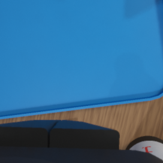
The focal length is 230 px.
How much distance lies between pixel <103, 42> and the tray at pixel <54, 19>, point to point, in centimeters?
approximately 6.4 centimeters
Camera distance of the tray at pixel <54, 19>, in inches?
approximately 10.5 inches
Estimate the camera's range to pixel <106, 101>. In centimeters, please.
approximately 26.9 centimeters
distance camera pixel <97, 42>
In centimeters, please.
approximately 26.1 centimeters
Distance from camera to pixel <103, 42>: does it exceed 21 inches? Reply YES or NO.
NO
